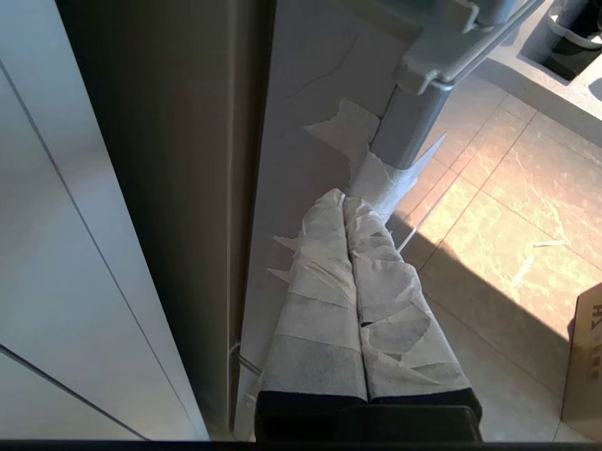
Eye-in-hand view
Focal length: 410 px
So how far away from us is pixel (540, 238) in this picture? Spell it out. five feet
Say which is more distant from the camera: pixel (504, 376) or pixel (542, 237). pixel (542, 237)
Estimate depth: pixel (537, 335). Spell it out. four feet
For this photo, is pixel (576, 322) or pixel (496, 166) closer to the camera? pixel (576, 322)
